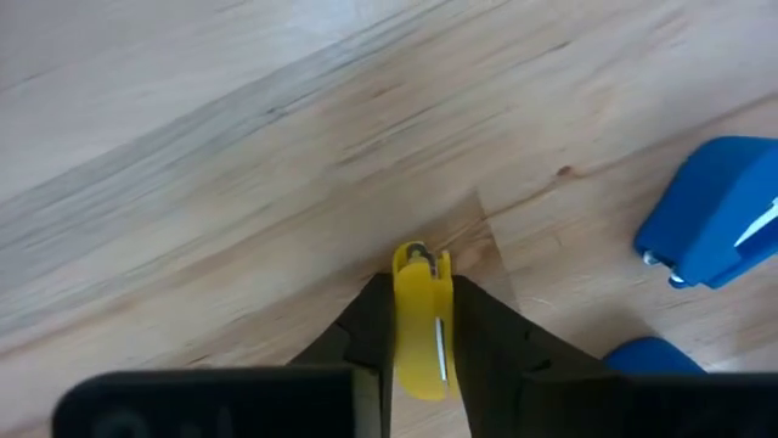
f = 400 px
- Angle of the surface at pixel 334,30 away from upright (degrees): 90°
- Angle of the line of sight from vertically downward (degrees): 17°
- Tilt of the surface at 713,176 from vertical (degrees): 7°
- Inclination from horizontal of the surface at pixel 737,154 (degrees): 80°
